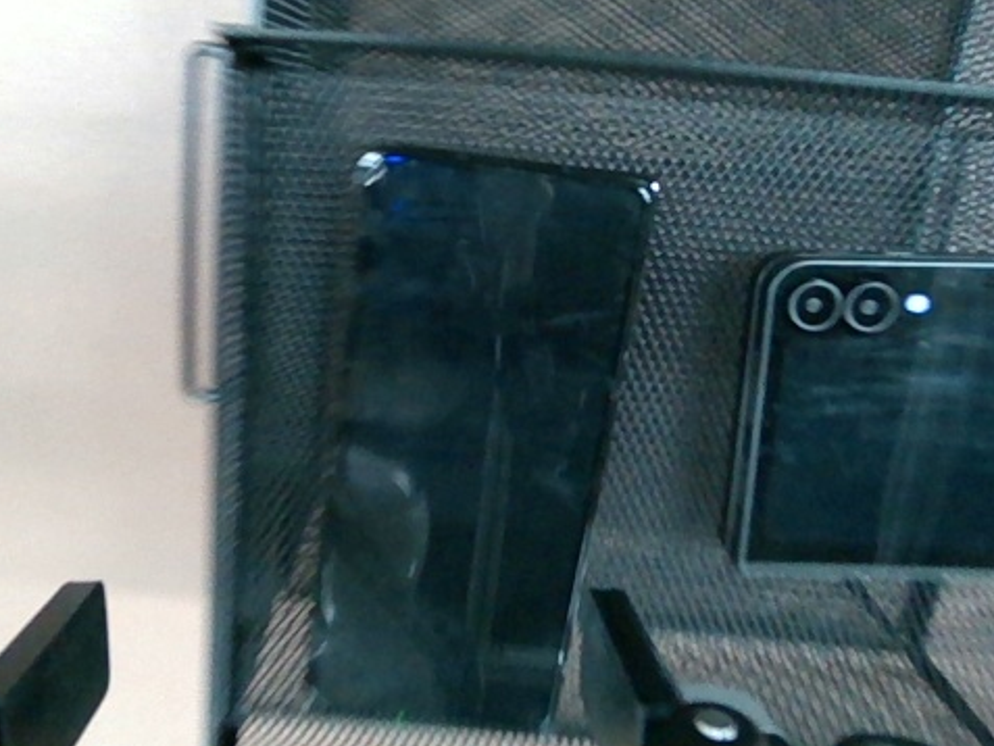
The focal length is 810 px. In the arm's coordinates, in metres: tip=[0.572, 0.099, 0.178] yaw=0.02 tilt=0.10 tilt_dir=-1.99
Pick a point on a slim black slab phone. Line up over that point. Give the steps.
Slim black slab phone: at (474, 521)
Where the gripper would land: (370, 498)
Error right in the picture ≈ 0.027 m
Error up in the picture ≈ -0.006 m
Picture right, in the arm's axes = (cos(yaw), sin(yaw)) = (cos(0.02), sin(0.02)) = (1.000, 0.020)
Picture up, in the arm's axes = (-sin(yaw), cos(yaw)) = (-0.020, 1.000)
Move = error right × picture right + error up × picture up = 0.027 × (1.000, 0.020) + (-0.006) × (-0.020, 1.000) = (0.027, -0.005) m
Target = tip + move = (0.572, 0.099) + (0.027, -0.005) = (0.599, 0.094) m
Distance to move = √(0.027² + (-0.005)²) = 0.027 m
Already lined up (within 0.02 m)? 0.027 ≥ 0.02, so no
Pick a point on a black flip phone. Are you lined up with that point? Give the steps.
Black flip phone: at (901, 415)
Where the gripper would land: (370, 498)
Error right in the picture ≈ 0.132 m
Error up in the picture ≈ 0.026 m
Picture right, in the arm's axes = (cos(yaw), sin(yaw)) = (cos(0.02), sin(0.02)) = (1.000, 0.020)
Picture up, in the arm's axes = (-sin(yaw), cos(yaw)) = (-0.020, 1.000)
Move = error right × picture right + error up × picture up = 0.132 × (1.000, 0.020) + 0.026 × (-0.020, 1.000) = (0.131, 0.029) m
Target = tip + move = (0.572, 0.099) + (0.131, 0.029) = (0.703, 0.128) m
Distance to move = √(0.131² + 0.029²) = 0.134 m
Lined up (within 0.02 m)? 0.134 ≥ 0.02, so no
